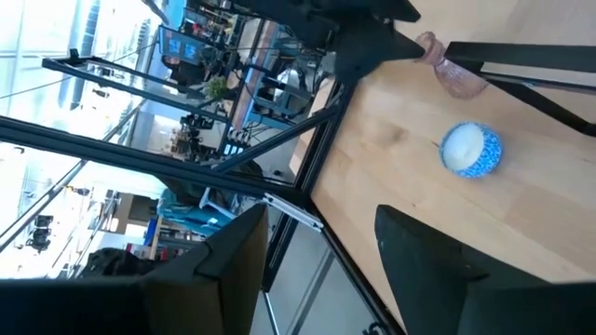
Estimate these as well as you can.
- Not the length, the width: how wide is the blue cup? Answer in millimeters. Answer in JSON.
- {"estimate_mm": 65}
